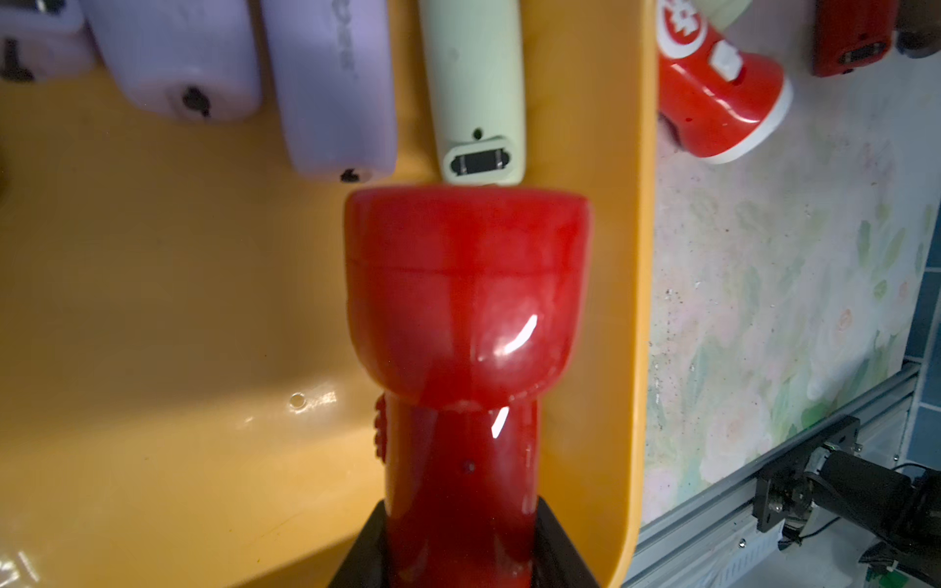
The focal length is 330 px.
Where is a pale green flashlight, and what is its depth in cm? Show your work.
Location: (477, 92)
Endpoints: (429, 94), (524, 89)
Size in pixels = √((524 − 429)² + (94 − 89)²) = 95 px
Actual size ≈ 3.5 cm
Depth = focal length × actual size / size in pixels = 330 × 3.5 / 95 = 12.2 cm
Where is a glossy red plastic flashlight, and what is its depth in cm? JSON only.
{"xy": [468, 306], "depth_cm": 5.3}
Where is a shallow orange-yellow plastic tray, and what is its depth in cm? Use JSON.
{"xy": [638, 264], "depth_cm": 11.3}
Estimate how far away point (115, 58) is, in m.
0.08
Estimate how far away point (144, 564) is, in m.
0.13
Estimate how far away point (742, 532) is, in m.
0.34
